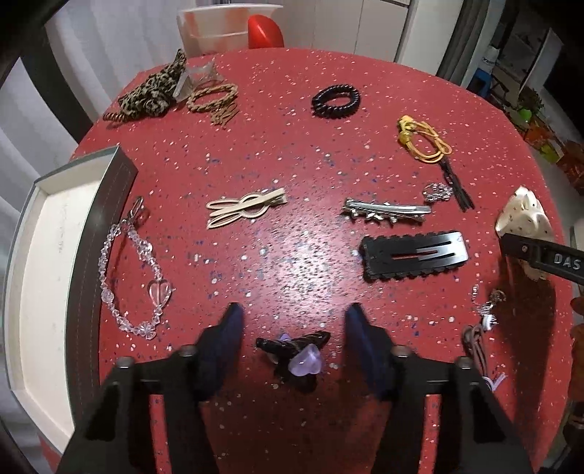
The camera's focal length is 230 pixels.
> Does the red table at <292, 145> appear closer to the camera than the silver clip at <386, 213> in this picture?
no
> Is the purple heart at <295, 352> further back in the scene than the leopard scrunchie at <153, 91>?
no
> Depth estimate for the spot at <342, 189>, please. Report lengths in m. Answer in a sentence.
Looking through the camera, the spot at <342, 189> is about 0.155 metres away.
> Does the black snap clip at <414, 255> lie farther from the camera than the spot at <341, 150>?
no
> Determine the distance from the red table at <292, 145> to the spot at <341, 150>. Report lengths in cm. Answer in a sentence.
A string stretched from the red table at <292, 145> to the spot at <341, 150> would measure 4.1 centimetres.
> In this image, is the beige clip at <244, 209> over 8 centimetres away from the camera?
yes
